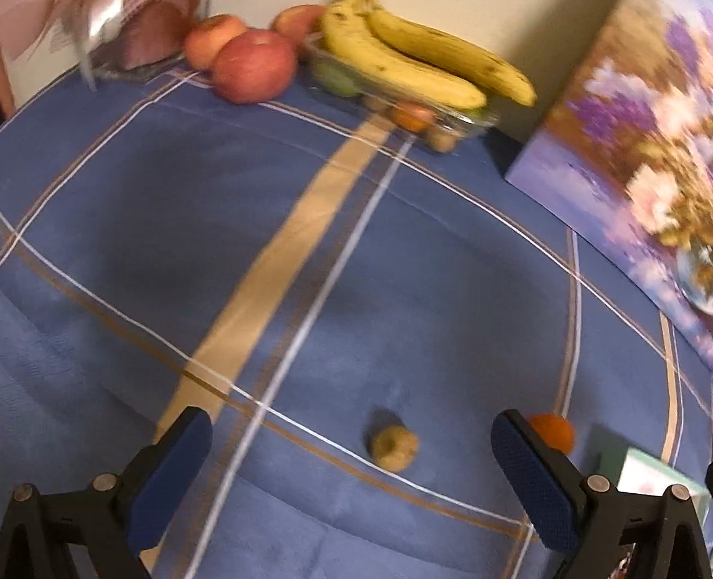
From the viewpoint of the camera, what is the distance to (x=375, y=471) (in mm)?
165

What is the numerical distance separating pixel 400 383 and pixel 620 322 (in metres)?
0.265

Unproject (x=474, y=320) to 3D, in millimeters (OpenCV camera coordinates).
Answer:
(82, 21, 224)

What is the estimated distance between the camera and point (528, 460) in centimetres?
7.7

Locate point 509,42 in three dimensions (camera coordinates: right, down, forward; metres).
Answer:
(0.162, -0.264, 0.263)

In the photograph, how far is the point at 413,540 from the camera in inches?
5.99

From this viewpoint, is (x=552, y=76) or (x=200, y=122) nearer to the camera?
(x=200, y=122)

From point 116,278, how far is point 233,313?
3.20 inches

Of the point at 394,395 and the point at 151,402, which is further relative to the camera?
the point at 394,395

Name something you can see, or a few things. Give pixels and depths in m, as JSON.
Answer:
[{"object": "blue checked table", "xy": [399, 264], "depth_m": 0.226}, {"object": "orange", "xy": [551, 433], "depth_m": 0.170}, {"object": "small brownish fruit", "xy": [393, 447], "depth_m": 0.159}]

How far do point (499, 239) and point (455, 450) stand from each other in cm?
17.3

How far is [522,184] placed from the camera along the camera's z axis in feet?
1.008

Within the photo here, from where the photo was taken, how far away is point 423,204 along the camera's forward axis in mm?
258

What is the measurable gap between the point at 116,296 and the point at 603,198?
0.426 meters

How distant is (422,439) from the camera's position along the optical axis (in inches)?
7.10

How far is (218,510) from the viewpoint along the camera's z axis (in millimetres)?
135

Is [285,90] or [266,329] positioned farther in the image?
[285,90]

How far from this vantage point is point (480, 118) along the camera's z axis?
25.9 centimetres
